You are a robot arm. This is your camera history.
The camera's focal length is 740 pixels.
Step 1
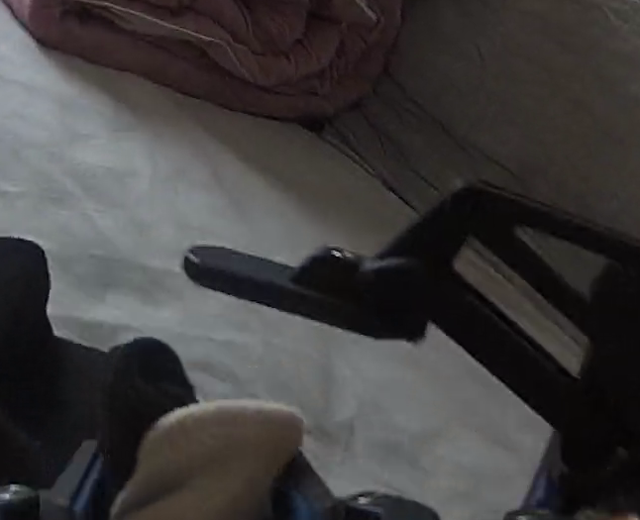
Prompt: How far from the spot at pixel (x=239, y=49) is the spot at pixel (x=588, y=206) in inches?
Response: 17.6

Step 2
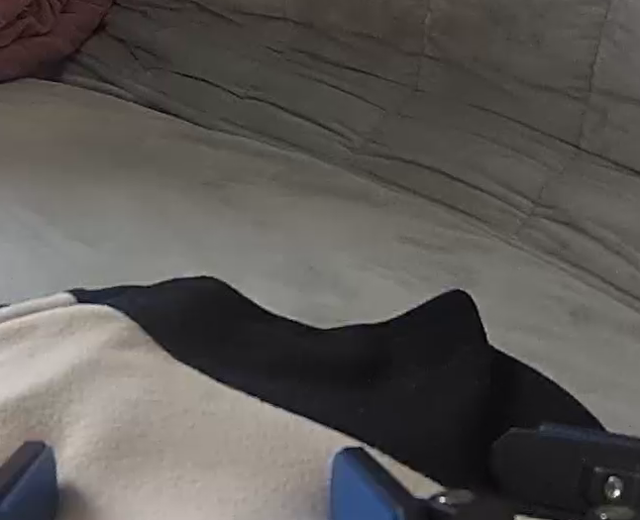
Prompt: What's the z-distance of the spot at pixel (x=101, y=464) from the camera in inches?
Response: 5.6

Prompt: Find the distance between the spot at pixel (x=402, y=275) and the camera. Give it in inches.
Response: 15.2

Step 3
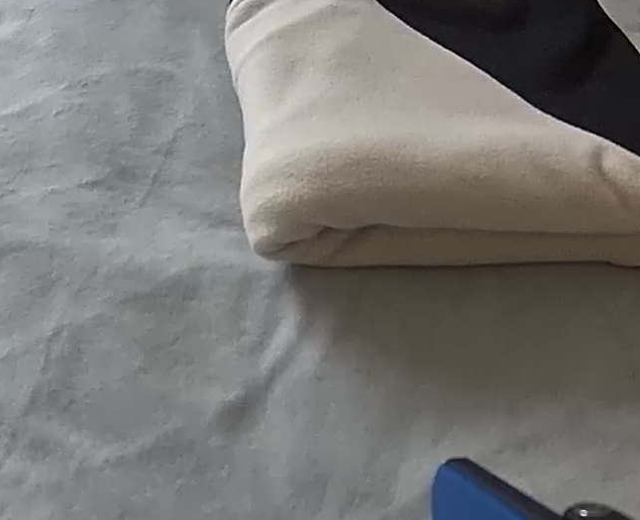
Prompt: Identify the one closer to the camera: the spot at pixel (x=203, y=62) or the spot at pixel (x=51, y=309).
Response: spot at pixel (x=51, y=309)

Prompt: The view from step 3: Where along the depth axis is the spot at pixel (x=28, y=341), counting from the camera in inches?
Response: 10.4

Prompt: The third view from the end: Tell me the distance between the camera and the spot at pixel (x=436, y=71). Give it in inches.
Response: 38.3

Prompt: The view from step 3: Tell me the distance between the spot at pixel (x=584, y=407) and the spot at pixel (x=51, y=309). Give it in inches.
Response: 8.2

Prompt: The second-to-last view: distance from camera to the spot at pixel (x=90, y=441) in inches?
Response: 5.9

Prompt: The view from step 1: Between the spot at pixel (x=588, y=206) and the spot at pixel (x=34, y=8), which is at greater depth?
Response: spot at pixel (x=588, y=206)

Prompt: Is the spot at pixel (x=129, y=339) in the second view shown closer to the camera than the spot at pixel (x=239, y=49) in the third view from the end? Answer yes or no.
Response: Yes

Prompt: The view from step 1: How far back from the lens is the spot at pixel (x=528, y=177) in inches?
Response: 33.8

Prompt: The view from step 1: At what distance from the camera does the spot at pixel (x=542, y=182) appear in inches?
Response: 33.2

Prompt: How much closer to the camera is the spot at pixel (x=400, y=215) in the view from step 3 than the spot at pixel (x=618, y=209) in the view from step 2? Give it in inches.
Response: 7.0

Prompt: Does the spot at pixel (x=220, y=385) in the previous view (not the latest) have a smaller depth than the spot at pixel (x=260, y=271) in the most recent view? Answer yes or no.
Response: Yes

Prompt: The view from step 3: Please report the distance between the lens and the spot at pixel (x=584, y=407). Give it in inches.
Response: 10.6

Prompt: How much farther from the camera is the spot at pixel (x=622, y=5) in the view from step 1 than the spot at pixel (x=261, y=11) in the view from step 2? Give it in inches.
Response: 9.3

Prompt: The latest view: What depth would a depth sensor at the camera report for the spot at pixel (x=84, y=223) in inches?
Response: 11.6

